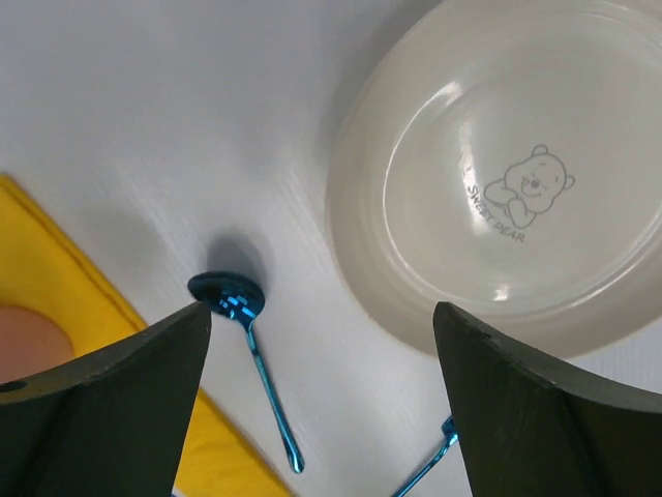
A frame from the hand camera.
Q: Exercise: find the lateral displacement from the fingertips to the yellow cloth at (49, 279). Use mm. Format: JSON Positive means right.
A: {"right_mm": -159}
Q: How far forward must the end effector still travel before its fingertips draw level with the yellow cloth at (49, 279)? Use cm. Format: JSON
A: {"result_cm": 5.7}
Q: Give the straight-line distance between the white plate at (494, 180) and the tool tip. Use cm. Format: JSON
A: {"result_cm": 11.1}
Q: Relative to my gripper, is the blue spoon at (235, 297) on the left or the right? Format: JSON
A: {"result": "left"}
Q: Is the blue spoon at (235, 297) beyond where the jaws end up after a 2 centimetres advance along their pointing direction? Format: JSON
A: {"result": true}
